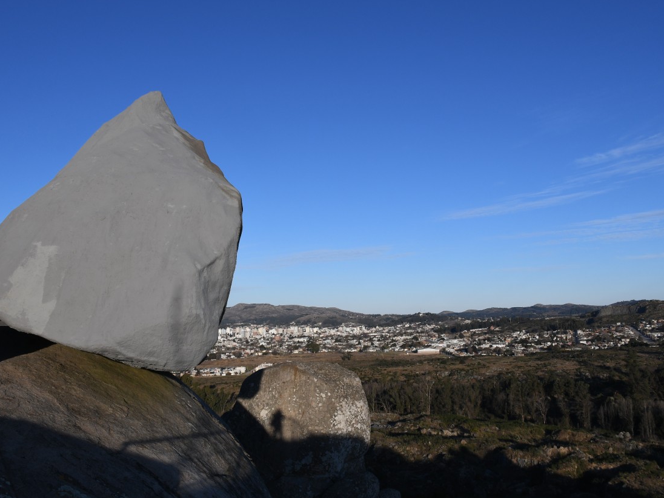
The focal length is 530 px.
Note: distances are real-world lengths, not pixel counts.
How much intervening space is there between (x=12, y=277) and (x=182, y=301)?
1.83 m

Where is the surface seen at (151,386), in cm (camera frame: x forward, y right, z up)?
(674, -231, -176)

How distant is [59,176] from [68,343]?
2.47m

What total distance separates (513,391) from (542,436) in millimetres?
16128

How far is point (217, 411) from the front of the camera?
22127 mm

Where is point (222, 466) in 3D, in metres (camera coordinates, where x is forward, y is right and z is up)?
(6.07, -1.26, -2.50)

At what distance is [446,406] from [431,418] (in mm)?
12754

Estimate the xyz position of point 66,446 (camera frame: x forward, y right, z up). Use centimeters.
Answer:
(442, -223, -166)

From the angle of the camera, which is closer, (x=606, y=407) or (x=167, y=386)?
(x=167, y=386)

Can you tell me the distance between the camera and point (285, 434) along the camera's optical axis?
11495mm

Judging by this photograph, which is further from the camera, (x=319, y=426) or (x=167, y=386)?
(x=319, y=426)

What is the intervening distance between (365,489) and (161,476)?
7.58m

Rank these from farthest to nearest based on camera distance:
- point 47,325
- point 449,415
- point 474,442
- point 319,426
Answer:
point 449,415 → point 474,442 → point 319,426 → point 47,325

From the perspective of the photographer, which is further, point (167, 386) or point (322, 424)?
point (322, 424)

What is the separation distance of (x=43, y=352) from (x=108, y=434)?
5.58 ft

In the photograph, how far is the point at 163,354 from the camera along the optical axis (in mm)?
6136

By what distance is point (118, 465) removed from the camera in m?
4.57

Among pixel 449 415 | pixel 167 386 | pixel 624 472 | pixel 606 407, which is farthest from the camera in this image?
pixel 606 407

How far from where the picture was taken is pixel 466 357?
247ft

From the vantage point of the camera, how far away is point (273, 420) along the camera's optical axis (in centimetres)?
1164

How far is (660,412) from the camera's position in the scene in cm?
3119

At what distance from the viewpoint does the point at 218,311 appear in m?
6.82

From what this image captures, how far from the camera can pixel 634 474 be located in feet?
57.5
